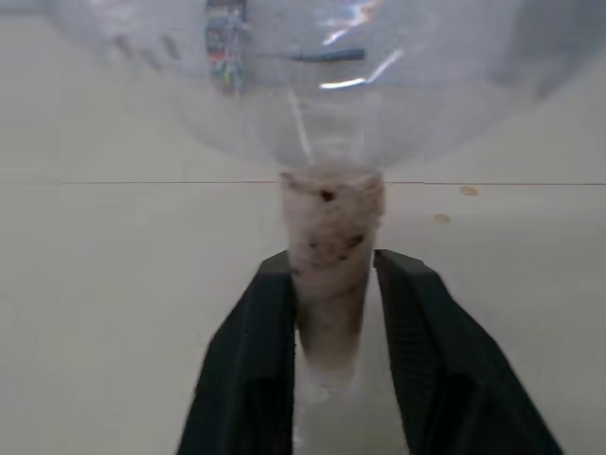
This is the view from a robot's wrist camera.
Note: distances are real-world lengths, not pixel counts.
Work out how far the spot at pixel (429, 289) is from the spot at pixel (300, 320). 1.1 inches.
The spot at pixel (333, 371) and the spot at pixel (451, 310): which of them is farther from the lens? The spot at pixel (333, 371).
does the spot at pixel (429, 289) exceed 1.6 inches in distance from the camera
(yes/no) Yes.
I'd like the distance from the camera to the spot at pixel (323, 329). 3.3 inches.
